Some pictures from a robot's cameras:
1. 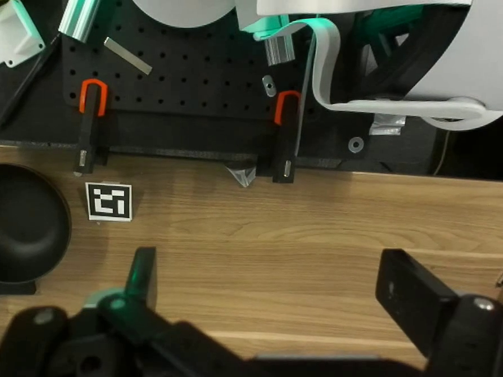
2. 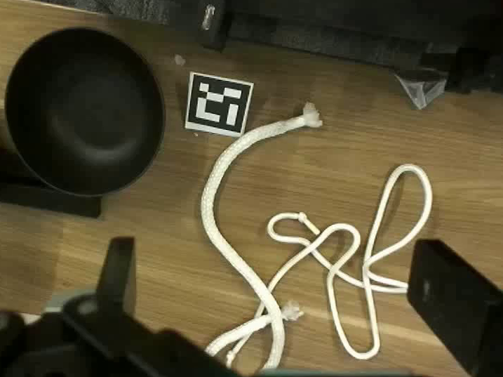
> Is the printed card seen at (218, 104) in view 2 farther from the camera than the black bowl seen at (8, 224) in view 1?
No.
